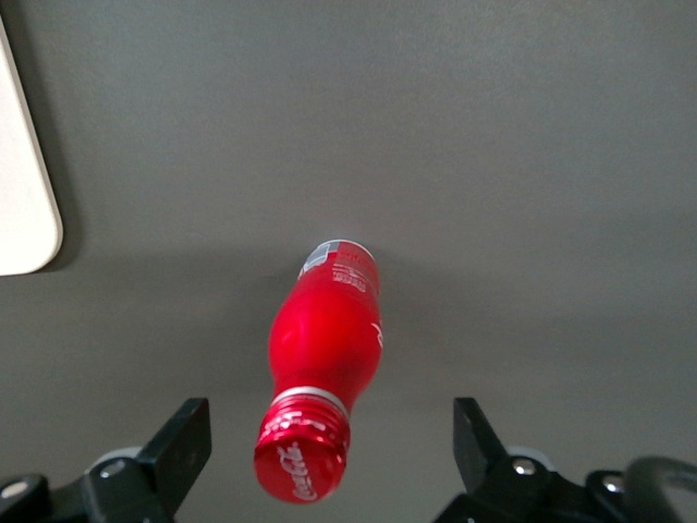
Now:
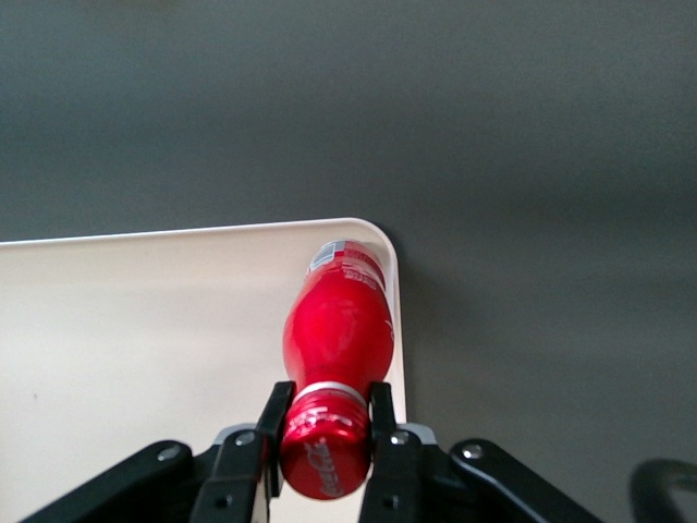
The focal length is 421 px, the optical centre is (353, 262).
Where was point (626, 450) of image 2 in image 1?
[270, 102]
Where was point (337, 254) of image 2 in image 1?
moved
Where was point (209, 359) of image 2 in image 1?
out of view
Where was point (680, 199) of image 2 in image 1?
out of view
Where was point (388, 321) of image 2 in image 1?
moved
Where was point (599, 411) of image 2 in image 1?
[236, 56]
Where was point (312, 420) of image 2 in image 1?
moved
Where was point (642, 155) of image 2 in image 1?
out of view
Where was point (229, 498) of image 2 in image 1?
on the gripper
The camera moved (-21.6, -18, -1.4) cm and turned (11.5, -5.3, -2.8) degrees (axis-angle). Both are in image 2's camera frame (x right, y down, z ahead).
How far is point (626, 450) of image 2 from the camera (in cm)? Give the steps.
In image 1: (270, 102)
Lens distortion: small
Without the rotation = (270, 102) rotated by (-11.5, 5.3, 2.8) degrees = (319, 192)
Disparity in x = 319 − 626 = -307 px
Pixels from centre = 319 − 353 = -34 px
Depth = (focal length × move right − pixels from centre × move ahead) / disparity = (421 × (-21.6) − (-34) × (-1.4)) / (-307) = (-9093.6 − 47.6) / (-307) = -9141.2 / (-307) = 29.8 cm
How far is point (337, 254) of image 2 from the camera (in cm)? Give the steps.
In image 1: it moved, so can't triangulate
Estimated depth ≈ 22.5 cm
